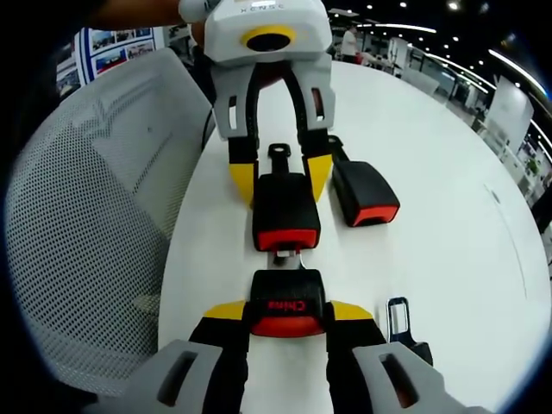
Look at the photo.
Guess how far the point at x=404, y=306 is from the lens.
4.7 inches
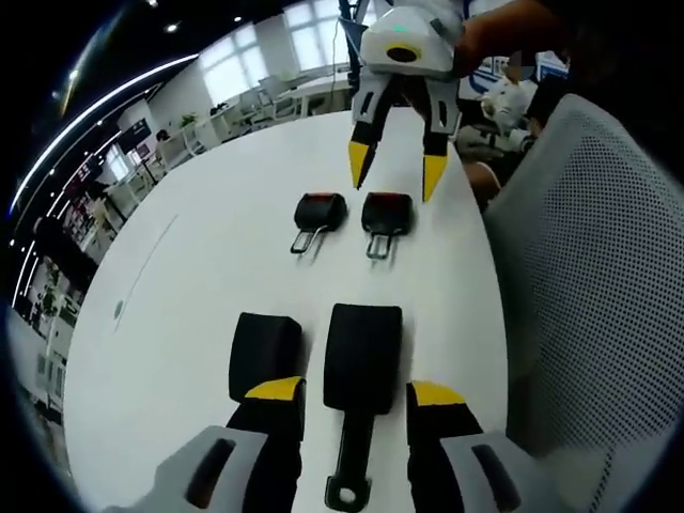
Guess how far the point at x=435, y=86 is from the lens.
5.8 inches
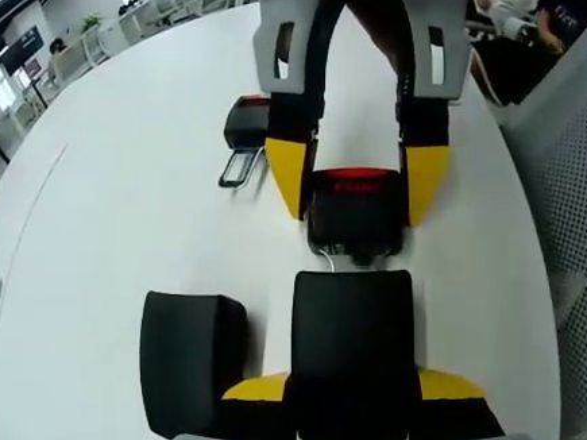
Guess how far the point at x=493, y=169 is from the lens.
6.4 inches
